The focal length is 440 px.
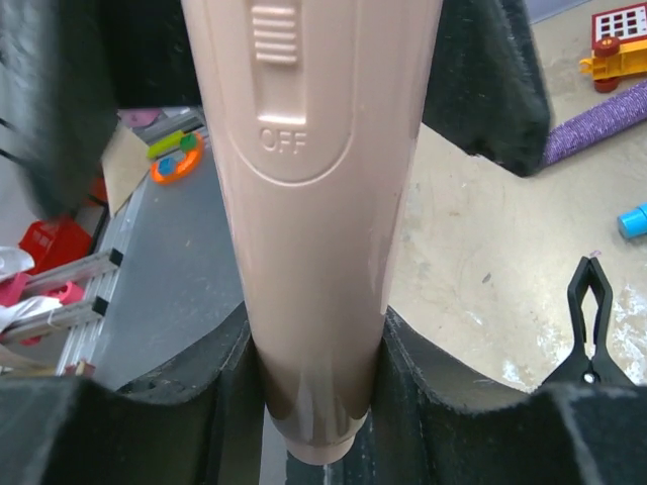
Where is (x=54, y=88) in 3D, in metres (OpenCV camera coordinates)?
(-0.048, -0.027, 0.078)

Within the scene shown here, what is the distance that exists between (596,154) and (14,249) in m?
1.106

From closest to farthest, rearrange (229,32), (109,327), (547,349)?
(229,32) → (547,349) → (109,327)

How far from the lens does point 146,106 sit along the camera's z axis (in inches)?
5.43

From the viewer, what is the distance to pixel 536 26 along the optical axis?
27.57 inches

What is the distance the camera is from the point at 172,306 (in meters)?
0.719

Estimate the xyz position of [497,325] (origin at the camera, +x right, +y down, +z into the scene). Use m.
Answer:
(0.188, 0.090, 0.470)

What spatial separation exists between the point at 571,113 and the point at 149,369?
0.702 m

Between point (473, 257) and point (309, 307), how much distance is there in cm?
47.8

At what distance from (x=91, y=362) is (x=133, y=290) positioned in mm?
138

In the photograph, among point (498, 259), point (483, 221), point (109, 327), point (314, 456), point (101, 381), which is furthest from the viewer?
point (109, 327)

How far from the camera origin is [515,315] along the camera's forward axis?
468 mm

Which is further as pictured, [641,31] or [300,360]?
[641,31]

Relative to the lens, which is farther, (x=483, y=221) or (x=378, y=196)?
(x=483, y=221)

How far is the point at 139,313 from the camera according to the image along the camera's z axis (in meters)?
0.748

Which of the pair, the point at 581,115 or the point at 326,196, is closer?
the point at 326,196

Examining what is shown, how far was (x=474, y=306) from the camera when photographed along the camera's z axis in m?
0.494

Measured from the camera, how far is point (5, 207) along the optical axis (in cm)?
252.7

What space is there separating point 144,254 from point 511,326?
2.180ft

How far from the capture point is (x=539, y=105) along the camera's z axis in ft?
0.271

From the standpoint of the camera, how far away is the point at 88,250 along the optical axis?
8.672 ft

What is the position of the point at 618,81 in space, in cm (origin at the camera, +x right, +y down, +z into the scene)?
(37.9, -20.7, 56.0)

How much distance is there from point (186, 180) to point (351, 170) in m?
0.906
